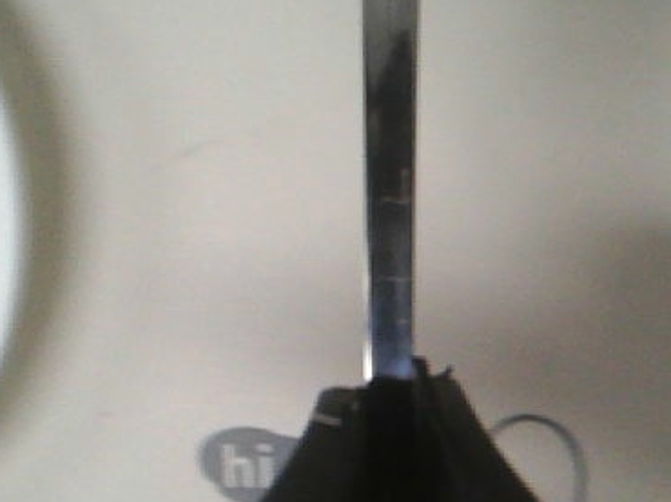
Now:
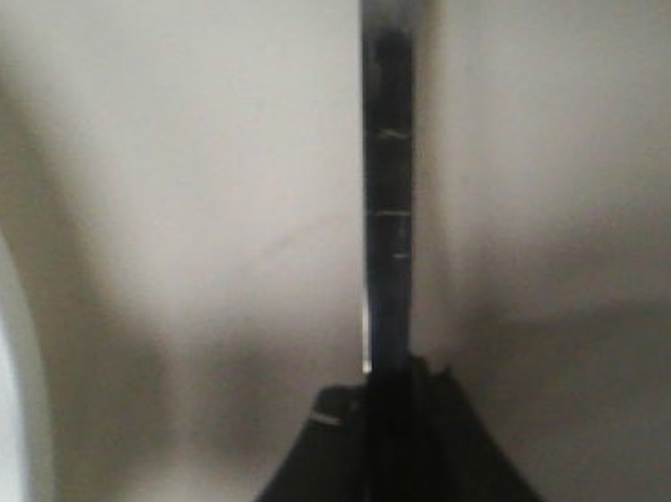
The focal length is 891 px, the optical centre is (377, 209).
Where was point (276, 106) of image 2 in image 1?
[197, 68]
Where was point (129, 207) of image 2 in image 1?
[99, 118]
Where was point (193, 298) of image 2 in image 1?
[129, 177]
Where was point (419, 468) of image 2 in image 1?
on the gripper
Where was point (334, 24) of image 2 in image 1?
[238, 25]
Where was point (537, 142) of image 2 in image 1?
[344, 108]
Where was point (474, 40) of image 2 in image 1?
[316, 45]
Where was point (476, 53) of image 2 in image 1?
[316, 53]
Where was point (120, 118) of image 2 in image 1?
[103, 64]
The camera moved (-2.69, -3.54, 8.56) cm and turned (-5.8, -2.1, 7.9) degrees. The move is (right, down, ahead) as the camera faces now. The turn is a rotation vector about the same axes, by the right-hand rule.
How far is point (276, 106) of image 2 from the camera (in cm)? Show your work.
Match in image 1: (197, 68)
Lens distortion: small
With the camera's turn undone = (197, 68) rotated by (5.8, 2.1, -7.9) degrees = (203, 0)
Shift in y = 0 - 106 = -106 px
Pixels from centre = 0 - 209 = -209 px
Depth = (focal length × move down - pixels from centre × move ahead) / shift = (891 × (-3.54) - (-209) × 8.56) / (-106) = (-3154.14 - (-1789.04)) / (-106) = -1365.1 / (-106) = 12.9 cm
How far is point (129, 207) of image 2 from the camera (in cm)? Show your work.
Match in image 1: (99, 118)
Lens distortion: small
With the camera's turn undone = (99, 118) rotated by (5.8, 2.1, -7.9) degrees = (115, 65)
Shift in y = 65 - 207 = -142 px
Pixels from centre = 65 - 209 = -144 px
Depth = (focal length × move down - pixels from centre × move ahead) / shift = (891 × (-3.54) - (-144) × 8.56) / (-142) = (-3154.14 - (-1232.64)) / (-142) = -1921.5 / (-142) = 13.5 cm
